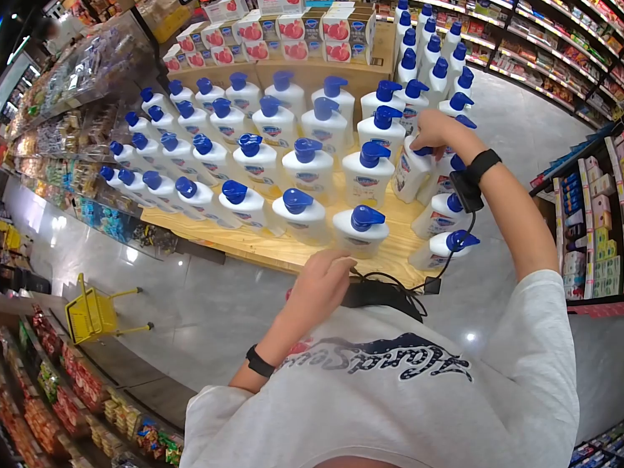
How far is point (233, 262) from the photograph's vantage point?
1.620m

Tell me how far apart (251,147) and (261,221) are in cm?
16.0

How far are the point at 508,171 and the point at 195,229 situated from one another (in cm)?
75.7

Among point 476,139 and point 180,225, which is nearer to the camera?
point 476,139

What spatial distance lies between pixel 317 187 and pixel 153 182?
387 millimetres

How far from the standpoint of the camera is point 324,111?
1.587 feet

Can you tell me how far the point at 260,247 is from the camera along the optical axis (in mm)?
663

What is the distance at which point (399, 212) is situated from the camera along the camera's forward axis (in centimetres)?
63.2

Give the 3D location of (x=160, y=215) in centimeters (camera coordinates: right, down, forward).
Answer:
(-50.1, -6.1, 74.1)

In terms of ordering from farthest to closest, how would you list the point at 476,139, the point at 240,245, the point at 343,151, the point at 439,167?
the point at 240,245
the point at 343,151
the point at 439,167
the point at 476,139

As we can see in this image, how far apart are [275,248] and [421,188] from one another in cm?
40.4

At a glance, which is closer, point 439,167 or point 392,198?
point 439,167

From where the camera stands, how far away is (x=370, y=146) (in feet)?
1.420

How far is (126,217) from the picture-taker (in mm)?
992

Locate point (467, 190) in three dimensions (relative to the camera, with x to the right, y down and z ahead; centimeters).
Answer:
(22.5, -6.4, 32.2)

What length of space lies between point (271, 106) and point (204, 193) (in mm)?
230

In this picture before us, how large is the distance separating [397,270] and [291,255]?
10.47 inches

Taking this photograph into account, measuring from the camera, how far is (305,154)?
17.88 inches

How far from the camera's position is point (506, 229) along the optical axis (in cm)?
26.8

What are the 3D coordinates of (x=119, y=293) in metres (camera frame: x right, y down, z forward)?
(-1.637, 0.496, 1.668)

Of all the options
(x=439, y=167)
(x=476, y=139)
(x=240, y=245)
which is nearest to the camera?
(x=476, y=139)

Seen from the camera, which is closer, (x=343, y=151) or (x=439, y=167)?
(x=439, y=167)

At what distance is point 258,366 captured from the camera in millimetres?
360
